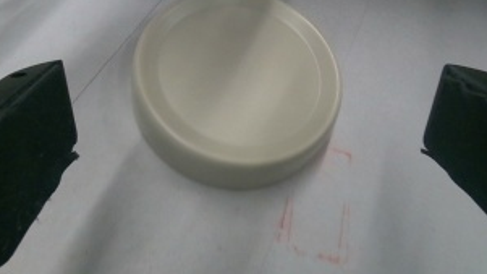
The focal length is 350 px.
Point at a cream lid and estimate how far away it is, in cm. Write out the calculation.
Location: (237, 83)
Opposite edges: (131, 89), (340, 89)
Apparent size = 340 - 131 = 209 px
Actual size: about 7.9 cm
Depth = focal length * actual size / apparent size = 350 * 7.9 / 209 = 13.2 cm
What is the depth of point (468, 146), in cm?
7.4
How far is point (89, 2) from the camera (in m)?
0.16
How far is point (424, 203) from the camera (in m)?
0.14
